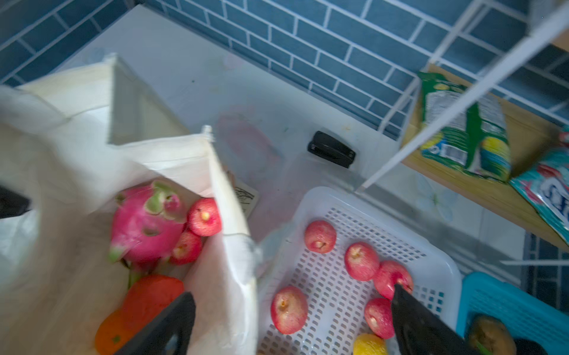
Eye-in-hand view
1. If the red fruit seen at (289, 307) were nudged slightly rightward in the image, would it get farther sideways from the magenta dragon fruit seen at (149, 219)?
yes
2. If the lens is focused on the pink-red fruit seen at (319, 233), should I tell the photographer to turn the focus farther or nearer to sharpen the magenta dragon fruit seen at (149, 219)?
nearer
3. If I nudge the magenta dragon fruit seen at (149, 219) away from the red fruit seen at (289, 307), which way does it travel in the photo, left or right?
left
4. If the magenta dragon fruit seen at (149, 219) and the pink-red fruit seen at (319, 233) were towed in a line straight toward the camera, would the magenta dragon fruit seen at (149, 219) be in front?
yes
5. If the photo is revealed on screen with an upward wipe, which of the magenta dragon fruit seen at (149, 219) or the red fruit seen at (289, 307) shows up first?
the red fruit
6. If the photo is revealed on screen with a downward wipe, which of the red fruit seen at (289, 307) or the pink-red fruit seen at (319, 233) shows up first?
the pink-red fruit
